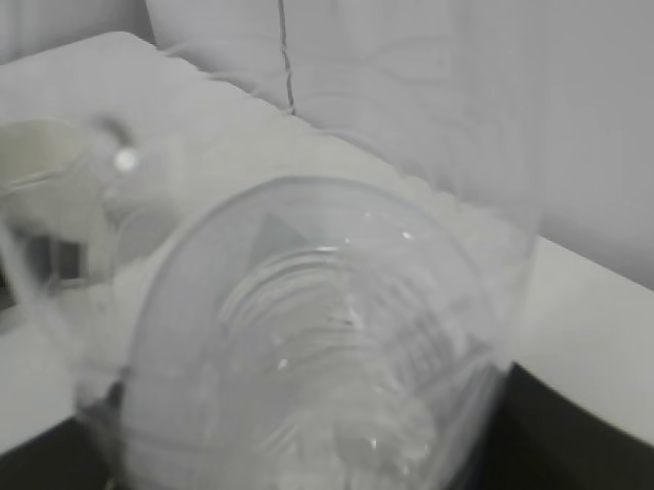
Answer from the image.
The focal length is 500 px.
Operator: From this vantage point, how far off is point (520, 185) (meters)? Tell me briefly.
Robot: The z-distance from the camera to point (520, 185) is 0.341 m.
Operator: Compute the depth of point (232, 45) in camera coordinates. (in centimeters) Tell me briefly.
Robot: The range from the camera to point (232, 45) is 53.7 cm.
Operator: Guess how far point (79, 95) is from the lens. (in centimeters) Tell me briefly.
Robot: Along the camera's viewing axis, point (79, 95) is 58.6 cm out.
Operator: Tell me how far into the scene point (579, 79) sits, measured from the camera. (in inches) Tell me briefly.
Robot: Point (579, 79) appears at a camera distance of 10.9 in.
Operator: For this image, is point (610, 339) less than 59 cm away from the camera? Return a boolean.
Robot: true
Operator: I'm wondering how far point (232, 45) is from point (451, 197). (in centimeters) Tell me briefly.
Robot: The vector from point (451, 197) to point (232, 45) has a length of 30.4 cm.
